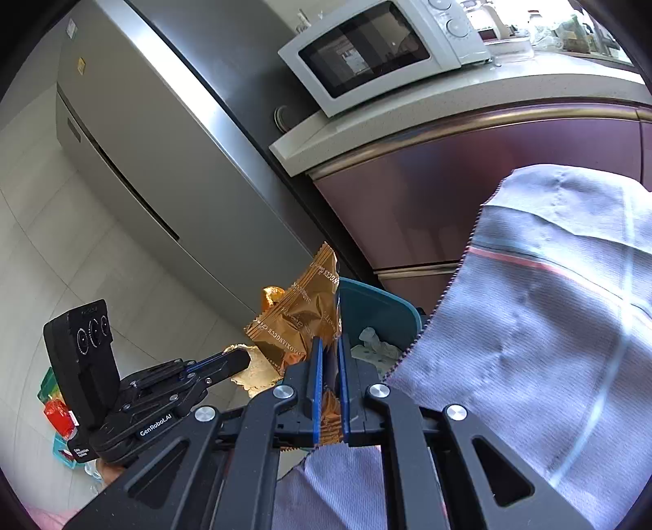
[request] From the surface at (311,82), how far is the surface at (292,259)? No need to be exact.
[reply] 47 centimetres.
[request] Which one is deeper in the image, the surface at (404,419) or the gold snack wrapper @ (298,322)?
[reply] The gold snack wrapper @ (298,322).
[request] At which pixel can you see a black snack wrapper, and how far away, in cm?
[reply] Black snack wrapper not found.
